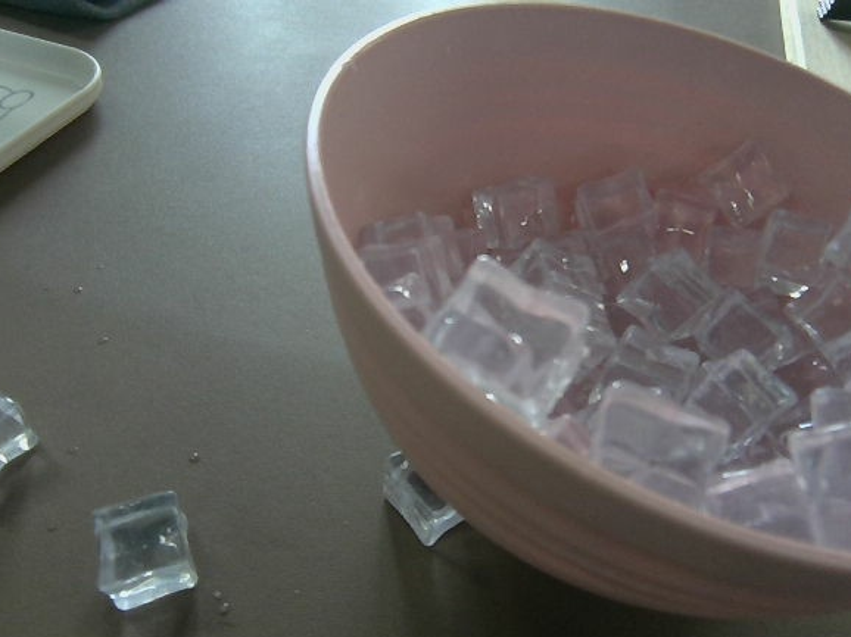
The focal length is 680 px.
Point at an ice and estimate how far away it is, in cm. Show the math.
Pixel: (147, 565)
Edges: (128, 502), (154, 599)
Size in the image = sqrt((154 - 128)**2 + (599 - 502)**2) = 100 px
Physical size ~ 2.8 cm
Distance from the camera = focal length * physical size / size in the image = 680 * 2.8 / 100 = 19.0 cm
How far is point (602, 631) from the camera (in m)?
0.196
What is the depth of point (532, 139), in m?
0.241
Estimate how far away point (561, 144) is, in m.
0.246
